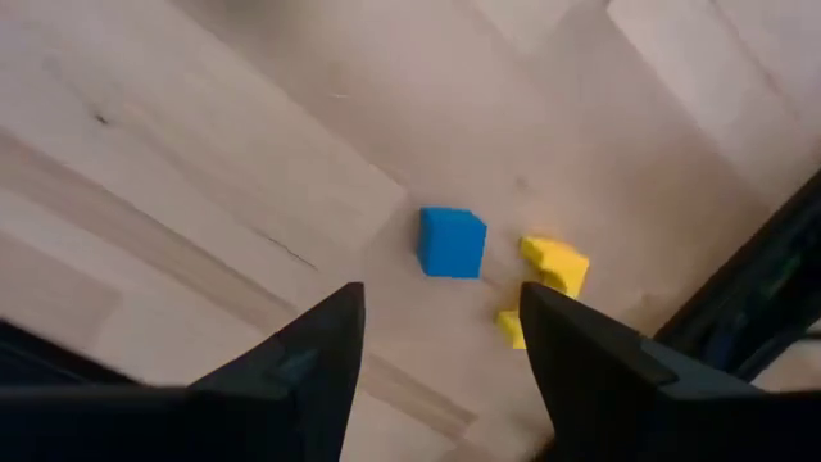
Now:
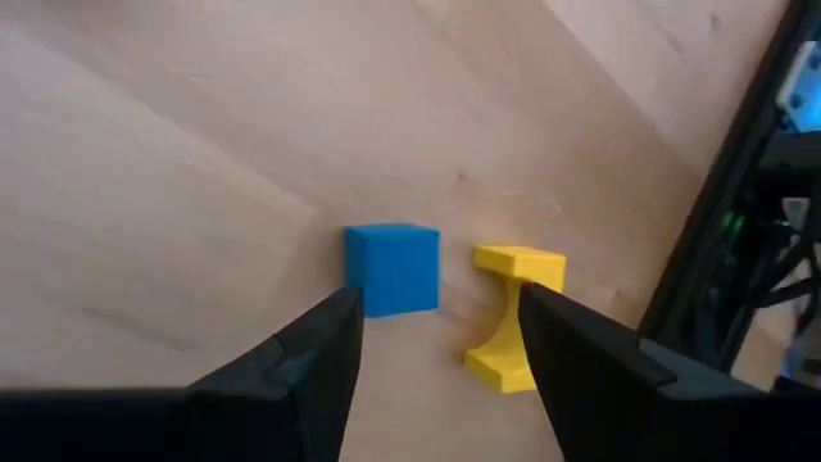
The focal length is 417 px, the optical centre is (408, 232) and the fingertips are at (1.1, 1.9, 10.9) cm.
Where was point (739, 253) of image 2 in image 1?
[784, 288]
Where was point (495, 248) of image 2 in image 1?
[537, 242]
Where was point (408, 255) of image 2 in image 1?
[461, 238]
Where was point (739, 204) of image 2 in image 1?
[798, 245]
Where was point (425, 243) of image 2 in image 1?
[475, 231]
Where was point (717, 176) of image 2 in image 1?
[784, 216]
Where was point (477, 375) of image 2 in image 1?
[502, 332]
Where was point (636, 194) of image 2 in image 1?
[689, 218]
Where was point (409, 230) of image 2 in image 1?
[465, 220]
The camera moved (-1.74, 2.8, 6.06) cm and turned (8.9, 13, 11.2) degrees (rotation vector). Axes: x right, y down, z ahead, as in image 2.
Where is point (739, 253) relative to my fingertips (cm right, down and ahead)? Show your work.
In image 1: (784, 288)
Lens distortion: small
With the camera's turn undone = (784, 288) rotated by (-8.9, -13, -11.2) degrees = (653, 285)
Parallax in x = 653 - 739 = -86 px
Pixels from centre = 653 - 408 = 245 px
Depth = (focal length * move right - pixels from centre * move ahead) / parallax = (417 * (-1.74) - 245 * 6.06) / (-86) = (-725.58 - 1484.7) / (-86) = -2210.28 / (-86) = 25.7 cm
Right of the camera ~ 20.7 cm
Down from the camera ~ 1.3 cm
From the fingertips = (right, down, depth) - fingertips = (20.7, 1.3, 25.7) - (1.1, 1.9, 10.9) = (19.6, -0.6, 14.8) cm
Would closing now pinch that exact spot? no
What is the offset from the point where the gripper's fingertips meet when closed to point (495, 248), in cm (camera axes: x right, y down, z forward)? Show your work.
In image 1: (537, 242)
Lens distortion: small
With the camera's turn undone = (537, 242) rotated by (-8.9, -13, -11.2) degrees = (446, 290)
Parallax in x = 446 - 495 = -49 px
Pixels from centre = 446 - 408 = 38 px
Depth = (focal length * move right - pixels from centre * move ahead) / parallax = (417 * (-1.74) - 38 * 6.06) / (-49) = (-725.58 - 230.28) / (-49) = -955.86 / (-49) = 19.5 cm
Right of the camera = (x - centre x) * depth / focal length = (495 - 408) * 19.5 / 417 = 4.1 cm
Down from the camera = (y - centre y) * depth / focal length = (248 - 232) * 19.5 / 417 = 0.7 cm
From the fingertips = (right, down, depth) - fingertips = (4.1, 0.7, 19.5) - (1.1, 1.9, 10.9) = (3.0, -1.2, 8.6) cm
Would closing now pinch that exact spot? no
